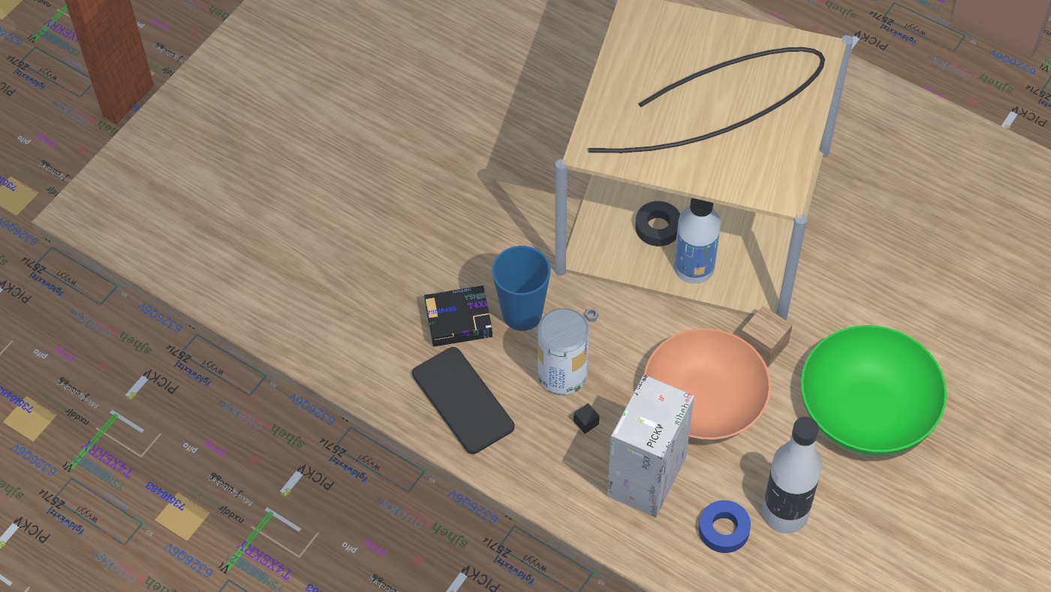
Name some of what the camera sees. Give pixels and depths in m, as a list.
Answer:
- cube [586, 418]: 2.488 m
- bottle [697, 242]: 2.527 m

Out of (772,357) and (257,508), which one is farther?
(257,508)

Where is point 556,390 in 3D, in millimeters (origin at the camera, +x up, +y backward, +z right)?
(-125, -2520, 41)

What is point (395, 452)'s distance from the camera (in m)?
3.367

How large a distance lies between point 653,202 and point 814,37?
326mm

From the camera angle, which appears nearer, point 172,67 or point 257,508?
point 257,508

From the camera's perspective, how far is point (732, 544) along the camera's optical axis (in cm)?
239.7

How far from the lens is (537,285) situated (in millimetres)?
2574

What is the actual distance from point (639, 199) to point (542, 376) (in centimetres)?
33.0

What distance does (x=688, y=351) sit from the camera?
2547 millimetres

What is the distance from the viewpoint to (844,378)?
99.86 inches

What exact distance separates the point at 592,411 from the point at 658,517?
0.166m

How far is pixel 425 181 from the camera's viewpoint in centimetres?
272.1

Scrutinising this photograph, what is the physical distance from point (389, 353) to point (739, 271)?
0.495 m

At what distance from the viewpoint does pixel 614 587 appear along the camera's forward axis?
3227 millimetres

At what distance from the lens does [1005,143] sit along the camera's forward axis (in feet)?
9.008

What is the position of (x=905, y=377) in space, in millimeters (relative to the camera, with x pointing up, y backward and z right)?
(-108, -2527, 506)

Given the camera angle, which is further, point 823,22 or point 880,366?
point 823,22
